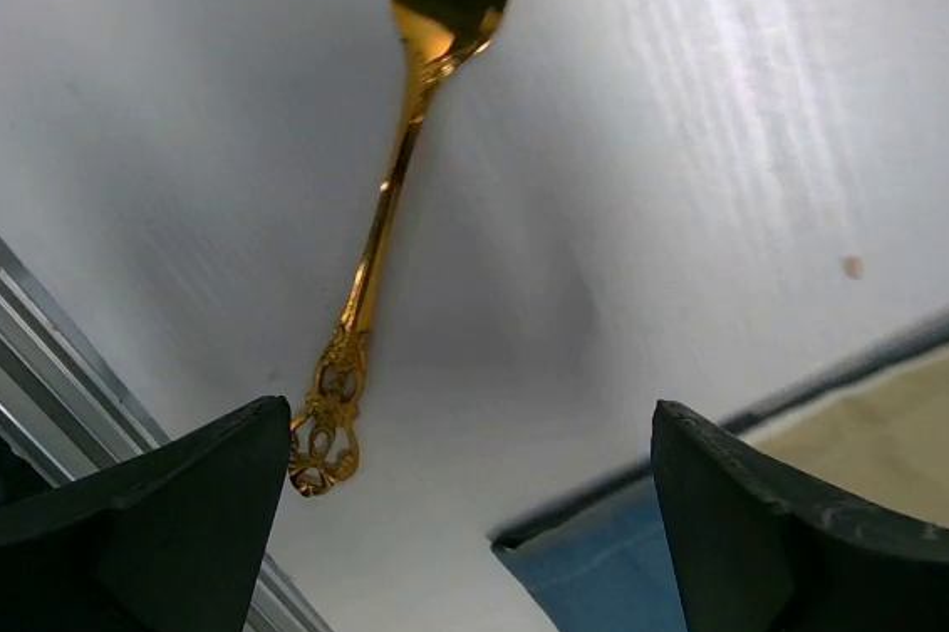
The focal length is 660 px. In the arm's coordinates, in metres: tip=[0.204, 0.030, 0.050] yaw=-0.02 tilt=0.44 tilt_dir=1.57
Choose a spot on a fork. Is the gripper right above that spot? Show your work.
Fork: at (384, 215)
Where the gripper would land: (474, 330)
Gap right in the picture ≈ -0.024 m
Gap up in the picture ≈ 0.034 m
Picture right, in the arm's axes = (cos(yaw), sin(yaw)) = (cos(-0.02), sin(-0.02)) = (1.000, -0.020)
Picture up, in the arm's axes = (-sin(yaw), cos(yaw)) = (0.020, 1.000)
Move = gap right * picture right + gap up * picture up = -0.024 * (1.000, -0.020) + 0.034 * (0.020, 1.000) = (-0.023, 0.034) m
New position = tip + move = (0.204, 0.030) + (-0.023, 0.034) = (0.181, 0.064) m
Length of the move = sqrt((-0.023)^2 + 0.034^2) = 0.041 m
Lined up (within 0.02 m)? 0.041 >= 0.02, so no
